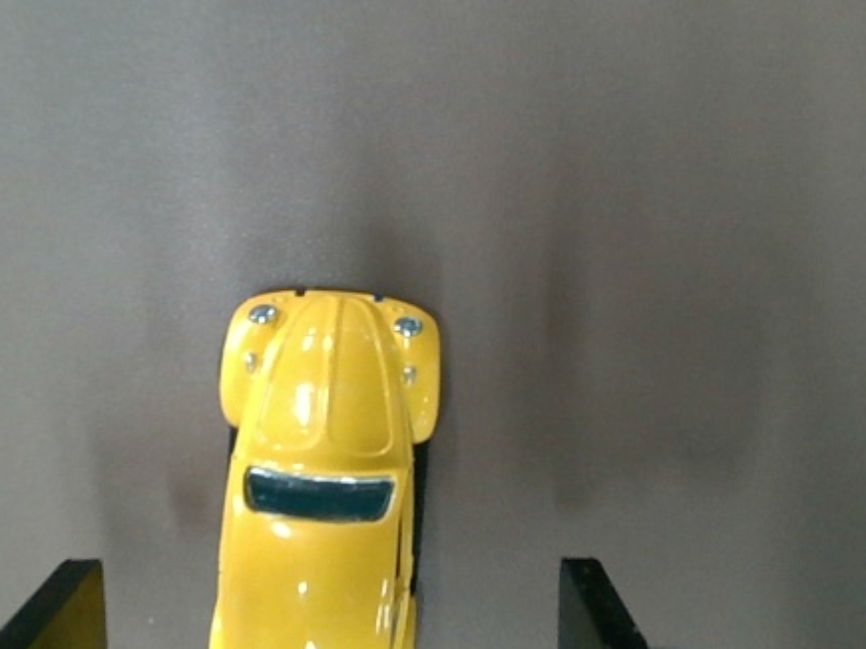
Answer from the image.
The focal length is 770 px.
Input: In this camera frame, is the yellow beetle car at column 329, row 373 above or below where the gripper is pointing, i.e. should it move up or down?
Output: up
